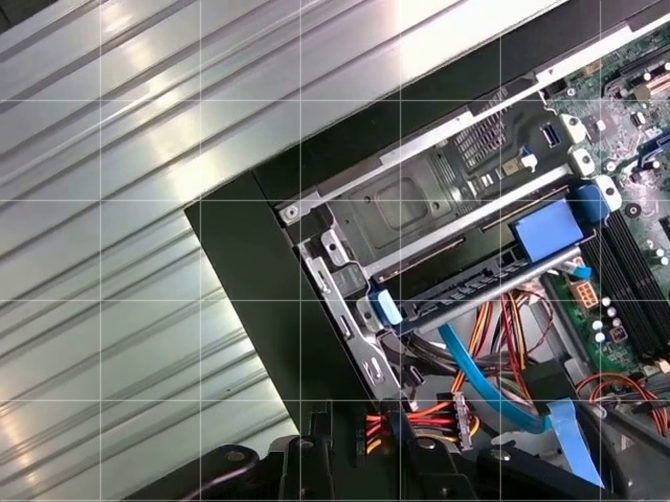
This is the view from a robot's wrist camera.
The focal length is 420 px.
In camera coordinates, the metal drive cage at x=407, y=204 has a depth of fourteen inches.
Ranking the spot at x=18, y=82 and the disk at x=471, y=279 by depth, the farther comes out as the spot at x=18, y=82.
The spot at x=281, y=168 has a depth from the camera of seven inches.
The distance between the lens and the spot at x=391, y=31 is fourteen inches.
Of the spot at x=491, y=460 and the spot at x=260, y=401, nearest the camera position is the spot at x=491, y=460.
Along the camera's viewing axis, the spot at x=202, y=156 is fourteen inches out.
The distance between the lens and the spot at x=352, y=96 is fourteen inches.
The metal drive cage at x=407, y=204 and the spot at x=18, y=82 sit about fourteen inches from each other.
